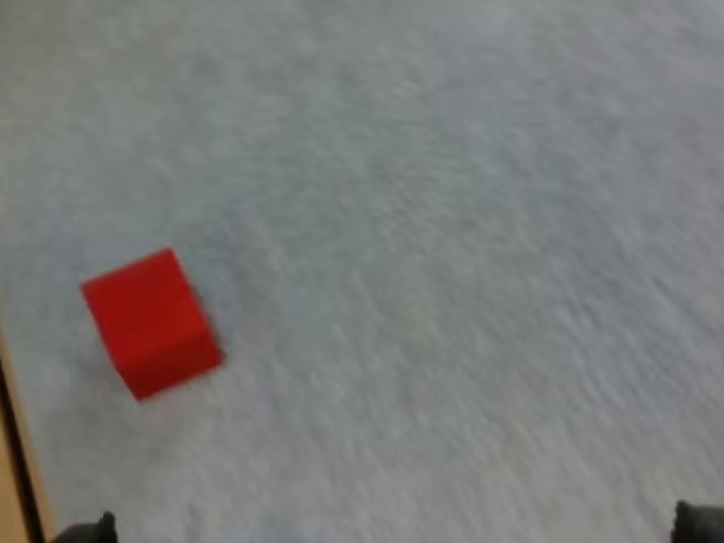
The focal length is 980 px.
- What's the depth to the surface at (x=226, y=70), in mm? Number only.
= 486
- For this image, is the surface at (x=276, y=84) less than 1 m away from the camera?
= Yes.
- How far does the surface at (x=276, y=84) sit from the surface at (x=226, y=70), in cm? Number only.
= 2.7
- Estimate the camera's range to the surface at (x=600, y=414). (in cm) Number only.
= 39.7
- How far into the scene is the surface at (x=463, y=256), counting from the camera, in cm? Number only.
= 43.3
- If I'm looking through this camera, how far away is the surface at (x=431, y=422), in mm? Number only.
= 398
